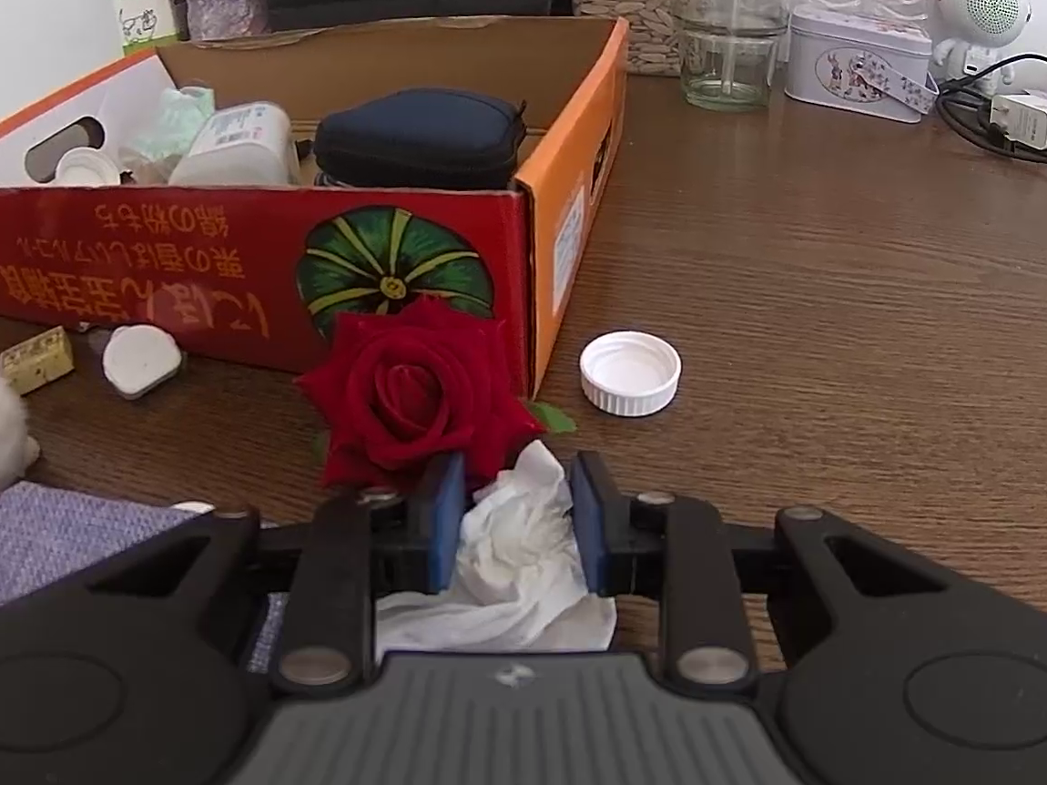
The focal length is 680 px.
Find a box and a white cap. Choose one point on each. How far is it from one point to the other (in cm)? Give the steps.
Box: at (151, 278), depth ≈ 20.8 cm
White cap: at (629, 373), depth ≈ 20.3 cm
Difference across the image ≈ 16.2 cm
Depth difference = 20.8 - 20.3 = 0.5 cm
Distance = √(difference across the image² + depth difference²) = √(16.2² + 0.5²) = 16.2 cm
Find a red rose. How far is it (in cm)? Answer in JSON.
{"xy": [415, 387], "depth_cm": 14.6}
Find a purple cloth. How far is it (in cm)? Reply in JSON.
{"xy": [60, 546], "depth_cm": 13.9}
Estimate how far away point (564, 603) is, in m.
0.11
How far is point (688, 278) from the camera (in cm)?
25.9
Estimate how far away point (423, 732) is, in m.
0.05
